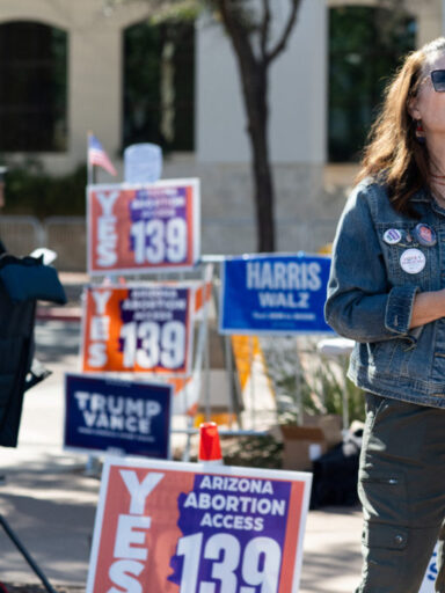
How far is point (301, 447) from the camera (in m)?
12.516
